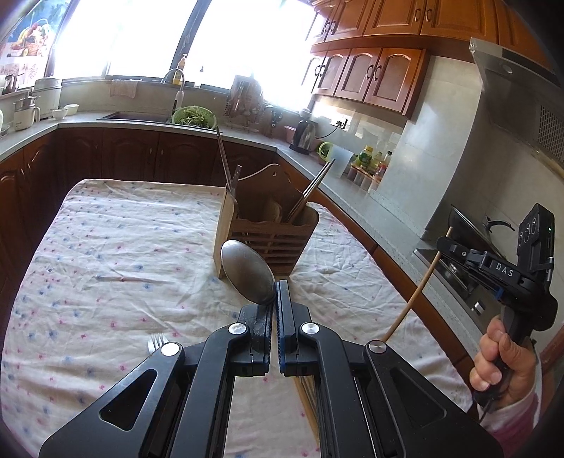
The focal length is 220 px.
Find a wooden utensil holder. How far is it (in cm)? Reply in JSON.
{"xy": [281, 243], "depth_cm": 35.2}
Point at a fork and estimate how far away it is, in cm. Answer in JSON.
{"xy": [157, 339], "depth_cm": 21.8}
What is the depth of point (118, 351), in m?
0.180
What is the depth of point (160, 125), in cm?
97.0
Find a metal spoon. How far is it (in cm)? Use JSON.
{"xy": [247, 271], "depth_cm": 9.9}
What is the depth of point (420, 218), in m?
0.766
